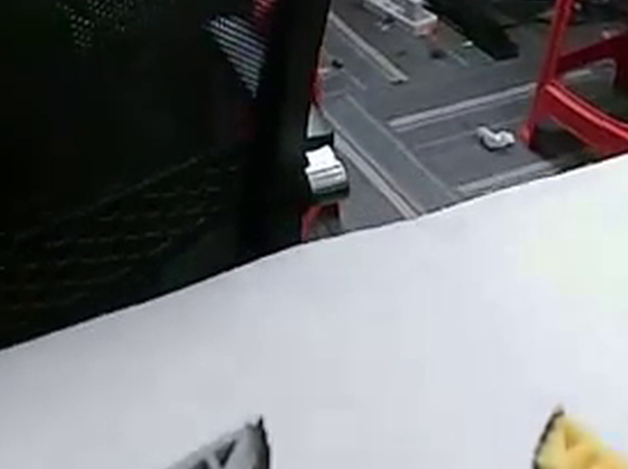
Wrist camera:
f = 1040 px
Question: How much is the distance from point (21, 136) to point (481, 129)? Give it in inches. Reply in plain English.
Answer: 47.1 in or so.

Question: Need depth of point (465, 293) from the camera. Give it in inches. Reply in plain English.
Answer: 16.3 in, roughly.

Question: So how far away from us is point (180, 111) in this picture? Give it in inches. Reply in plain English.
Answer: It's 22.1 in away.

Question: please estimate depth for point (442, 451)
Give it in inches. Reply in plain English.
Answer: About 14.1 in.

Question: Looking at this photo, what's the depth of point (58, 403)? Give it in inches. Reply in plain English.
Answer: I'd estimate 14.9 in.

